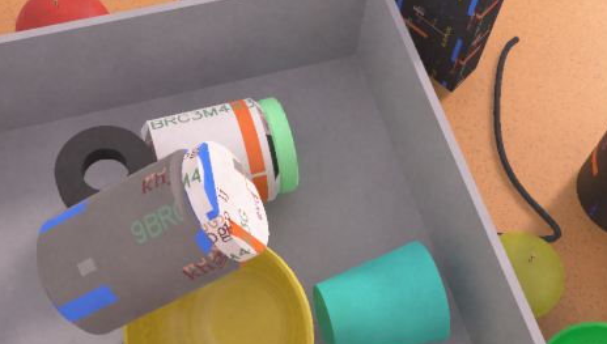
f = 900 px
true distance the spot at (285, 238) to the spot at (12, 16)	0.32 metres.
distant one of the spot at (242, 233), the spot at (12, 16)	The spot at (12, 16).
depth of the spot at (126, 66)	0.72 metres.
